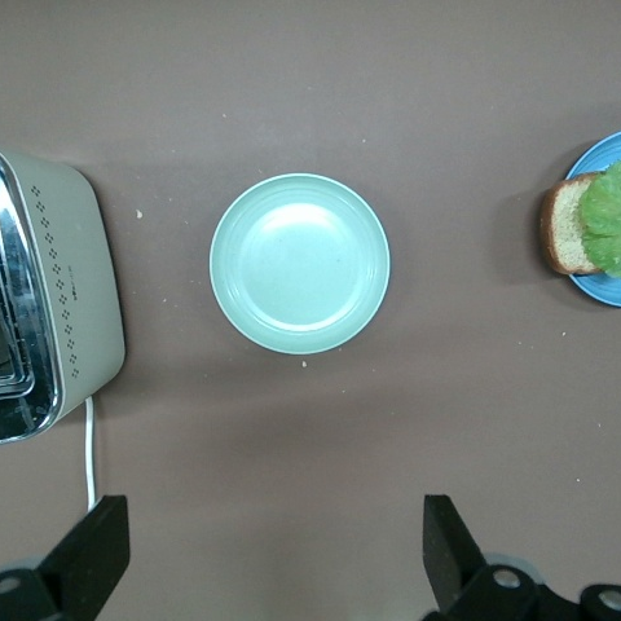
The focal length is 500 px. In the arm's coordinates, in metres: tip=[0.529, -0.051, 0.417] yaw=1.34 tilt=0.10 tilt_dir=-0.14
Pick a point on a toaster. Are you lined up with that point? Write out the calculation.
Toaster: pixel (4, 227)
Spot straight below the gripper: (297, 301)
Gap right in the picture ≈ -0.221 m
Gap up in the picture ≈ 0.092 m
Picture right, in the arm's axes = (cos(yaw), sin(yaw)) = (cos(1.34), sin(1.34)) = (0.229, 0.973)
Picture up, in the arm's axes = (-sin(yaw), cos(yaw)) = (-0.973, 0.229)
Move = gap right · picture right + gap up · picture up = -0.221 · (0.229, 0.973) + 0.092 · (-0.973, 0.229) = (-0.140, -0.194) m
Target = tip + move = (0.529, -0.051) + (-0.140, -0.194) = (0.389, -0.245) m
Length of the move = √((-0.140)² + (-0.194)²) = 0.239 m
Lined up (within 0.02 m)? 0.239 ≥ 0.02, so no
